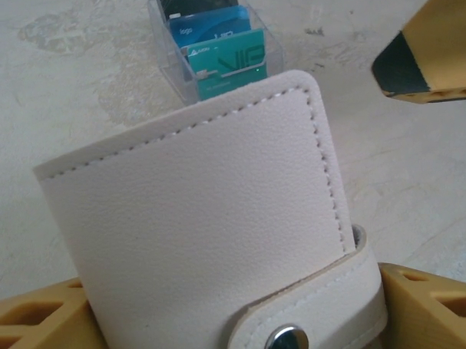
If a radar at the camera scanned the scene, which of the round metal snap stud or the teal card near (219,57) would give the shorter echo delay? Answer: The round metal snap stud.
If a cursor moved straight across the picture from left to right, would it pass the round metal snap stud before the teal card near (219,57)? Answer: No.
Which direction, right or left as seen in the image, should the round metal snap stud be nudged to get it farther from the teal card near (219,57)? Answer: Right.
